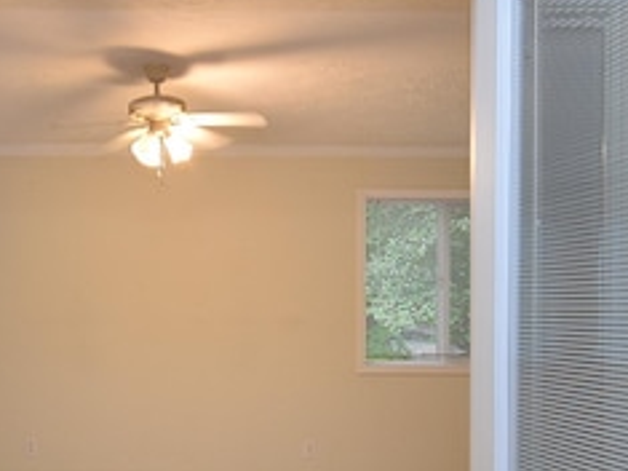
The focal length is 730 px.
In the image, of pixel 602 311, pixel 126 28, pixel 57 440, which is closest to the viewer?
pixel 602 311

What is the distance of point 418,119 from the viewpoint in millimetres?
4401

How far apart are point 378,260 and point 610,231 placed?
361 centimetres

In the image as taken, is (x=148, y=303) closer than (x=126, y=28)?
No

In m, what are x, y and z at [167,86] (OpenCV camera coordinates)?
(-0.73, -0.70, 3.56)

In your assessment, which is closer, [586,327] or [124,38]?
[586,327]

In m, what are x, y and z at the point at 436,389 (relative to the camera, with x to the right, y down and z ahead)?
(0.77, 1.04, 5.00)

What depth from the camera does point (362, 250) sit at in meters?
4.99

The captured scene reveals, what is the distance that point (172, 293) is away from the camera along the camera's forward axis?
4.71 meters

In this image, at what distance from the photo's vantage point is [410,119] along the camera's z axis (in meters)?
4.39

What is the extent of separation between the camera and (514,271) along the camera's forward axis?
5.41 feet

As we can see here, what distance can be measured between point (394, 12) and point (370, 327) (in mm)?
2520

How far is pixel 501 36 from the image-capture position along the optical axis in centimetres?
172

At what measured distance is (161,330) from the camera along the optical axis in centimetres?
467

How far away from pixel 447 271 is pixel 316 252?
907 millimetres

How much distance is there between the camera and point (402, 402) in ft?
16.2

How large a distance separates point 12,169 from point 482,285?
3.74 metres

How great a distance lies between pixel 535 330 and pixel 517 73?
543mm

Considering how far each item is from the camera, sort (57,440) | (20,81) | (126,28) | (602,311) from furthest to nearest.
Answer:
(57,440)
(20,81)
(126,28)
(602,311)

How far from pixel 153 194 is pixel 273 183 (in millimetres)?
793

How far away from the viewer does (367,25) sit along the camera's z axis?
3.02 m

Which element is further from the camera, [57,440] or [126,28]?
[57,440]

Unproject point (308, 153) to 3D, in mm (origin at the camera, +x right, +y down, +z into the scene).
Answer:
(-76, -511, 4965)
